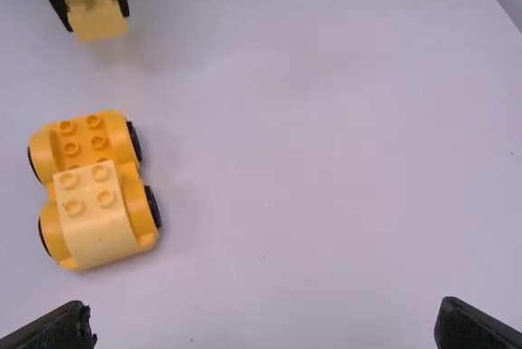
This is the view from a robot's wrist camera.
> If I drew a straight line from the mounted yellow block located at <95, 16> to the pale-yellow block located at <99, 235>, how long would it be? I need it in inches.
roughly 5.6 in
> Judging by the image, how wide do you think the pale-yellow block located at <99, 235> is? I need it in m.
roughly 0.031 m
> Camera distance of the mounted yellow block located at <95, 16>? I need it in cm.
roughly 22.4 cm
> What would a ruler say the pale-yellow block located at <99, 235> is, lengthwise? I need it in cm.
roughly 5.2 cm
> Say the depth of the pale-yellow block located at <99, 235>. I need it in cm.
roughly 18.3 cm
